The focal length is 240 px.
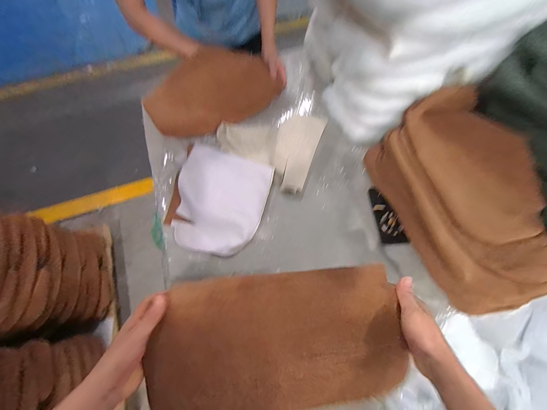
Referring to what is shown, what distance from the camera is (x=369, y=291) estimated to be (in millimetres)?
399

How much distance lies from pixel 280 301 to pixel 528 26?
771mm

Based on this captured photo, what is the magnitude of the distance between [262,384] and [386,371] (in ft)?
0.679

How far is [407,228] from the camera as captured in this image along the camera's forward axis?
60.6 centimetres

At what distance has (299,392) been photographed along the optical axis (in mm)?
386

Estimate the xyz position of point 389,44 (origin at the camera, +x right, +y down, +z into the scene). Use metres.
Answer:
(0.237, -0.326, 0.481)

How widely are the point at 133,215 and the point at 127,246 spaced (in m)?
0.203

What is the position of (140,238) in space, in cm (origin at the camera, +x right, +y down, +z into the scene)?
(-78.2, 19.8, 139.2)

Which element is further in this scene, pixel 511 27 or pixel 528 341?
pixel 528 341

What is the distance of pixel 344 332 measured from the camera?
0.395 metres

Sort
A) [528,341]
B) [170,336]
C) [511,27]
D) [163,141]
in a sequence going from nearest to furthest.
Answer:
[170,336]
[511,27]
[163,141]
[528,341]

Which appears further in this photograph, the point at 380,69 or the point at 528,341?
the point at 528,341

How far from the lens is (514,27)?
0.497 metres

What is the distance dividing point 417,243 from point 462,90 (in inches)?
15.64

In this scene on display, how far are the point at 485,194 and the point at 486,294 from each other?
23.9cm

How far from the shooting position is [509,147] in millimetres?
543

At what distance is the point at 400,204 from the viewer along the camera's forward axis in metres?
0.616

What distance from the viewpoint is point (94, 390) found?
309 millimetres

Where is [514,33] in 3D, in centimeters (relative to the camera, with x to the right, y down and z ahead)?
(52.2, -37.1, 51.2)

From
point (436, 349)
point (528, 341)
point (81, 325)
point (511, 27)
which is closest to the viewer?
point (436, 349)

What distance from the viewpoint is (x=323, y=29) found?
0.691m

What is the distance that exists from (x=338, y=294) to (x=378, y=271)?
0.252 ft

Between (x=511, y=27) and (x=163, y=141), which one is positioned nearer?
(x=511, y=27)
